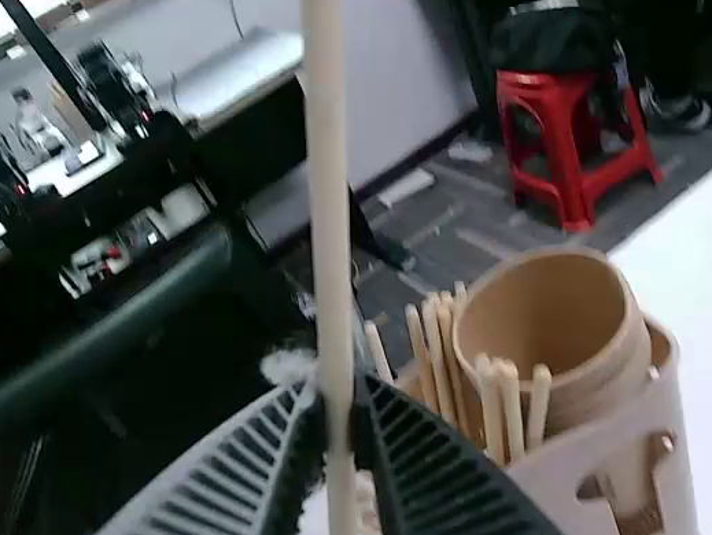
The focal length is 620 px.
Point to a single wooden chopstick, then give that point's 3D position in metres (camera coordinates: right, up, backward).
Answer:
(325,174), at (-0.005, 0.017, -0.113)

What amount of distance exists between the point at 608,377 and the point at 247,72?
146.6 centimetres

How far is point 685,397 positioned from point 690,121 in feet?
5.517

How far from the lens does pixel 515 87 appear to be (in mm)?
1617

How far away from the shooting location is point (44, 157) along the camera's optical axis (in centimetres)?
146.3

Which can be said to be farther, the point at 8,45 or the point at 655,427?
the point at 8,45

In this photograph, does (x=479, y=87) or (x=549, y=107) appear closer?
(x=549, y=107)

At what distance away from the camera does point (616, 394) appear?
24.9cm

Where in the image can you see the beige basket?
(619,491)

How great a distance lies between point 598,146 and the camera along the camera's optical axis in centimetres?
175.7

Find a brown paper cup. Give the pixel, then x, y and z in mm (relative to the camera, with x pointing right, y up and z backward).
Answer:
(557,318), at (100, -25, -310)

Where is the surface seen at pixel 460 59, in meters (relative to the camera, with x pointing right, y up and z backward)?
(0.387, 0.771, -2.318)

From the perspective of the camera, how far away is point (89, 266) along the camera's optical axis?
130.9cm

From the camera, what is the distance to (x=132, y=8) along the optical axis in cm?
179.5

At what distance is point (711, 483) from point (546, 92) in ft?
4.436

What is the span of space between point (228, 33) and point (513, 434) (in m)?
1.934

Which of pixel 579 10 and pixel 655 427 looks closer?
pixel 655 427

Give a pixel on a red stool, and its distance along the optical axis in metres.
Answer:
(578, 126), 1.697 metres

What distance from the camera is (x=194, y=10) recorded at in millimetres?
1871

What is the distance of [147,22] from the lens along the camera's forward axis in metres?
1.819

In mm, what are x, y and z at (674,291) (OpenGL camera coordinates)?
(223, -17, -442)
